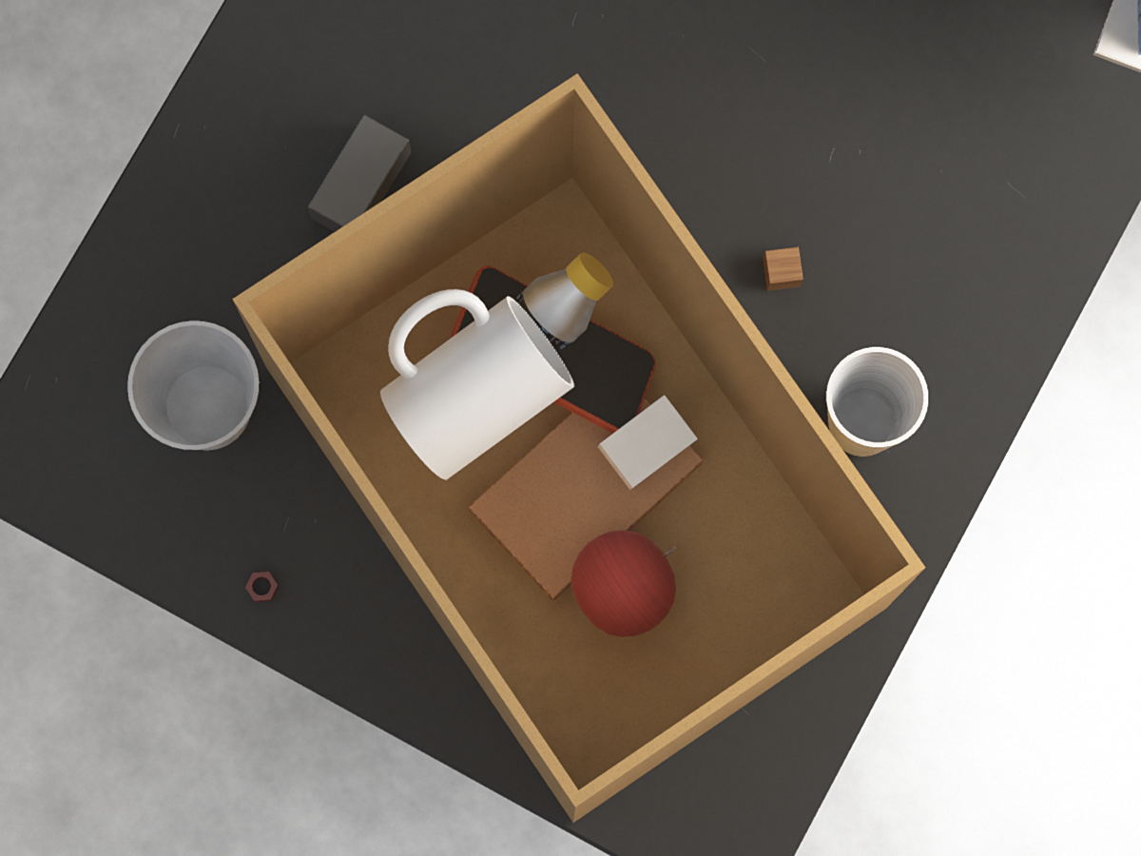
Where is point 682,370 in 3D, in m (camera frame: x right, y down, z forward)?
(0.078, -0.040, 2.057)

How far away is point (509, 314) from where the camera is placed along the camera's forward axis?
1.863 m

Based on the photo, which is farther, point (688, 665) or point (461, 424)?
point (688, 665)

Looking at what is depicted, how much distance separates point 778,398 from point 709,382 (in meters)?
0.182

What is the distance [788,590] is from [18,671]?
984 millimetres

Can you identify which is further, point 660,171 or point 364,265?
point 660,171

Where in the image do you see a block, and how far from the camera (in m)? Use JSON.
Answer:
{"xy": [783, 268], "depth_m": 2.049}

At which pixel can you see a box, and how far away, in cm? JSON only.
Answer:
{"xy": [359, 174], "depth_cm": 204.7}

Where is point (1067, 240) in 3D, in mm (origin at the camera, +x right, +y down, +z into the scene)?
(349, -132, 2078)

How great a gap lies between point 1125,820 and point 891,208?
0.877 m

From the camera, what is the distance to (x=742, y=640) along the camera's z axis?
2024mm

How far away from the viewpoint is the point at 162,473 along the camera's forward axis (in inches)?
80.54

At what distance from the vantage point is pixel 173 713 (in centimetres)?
274.3

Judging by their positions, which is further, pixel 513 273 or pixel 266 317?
pixel 513 273

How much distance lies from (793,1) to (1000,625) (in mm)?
851

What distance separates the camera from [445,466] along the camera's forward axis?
6.170 ft

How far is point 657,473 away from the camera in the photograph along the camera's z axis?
2024 millimetres

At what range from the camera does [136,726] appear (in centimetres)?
274.0

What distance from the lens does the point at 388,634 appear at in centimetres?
202.7
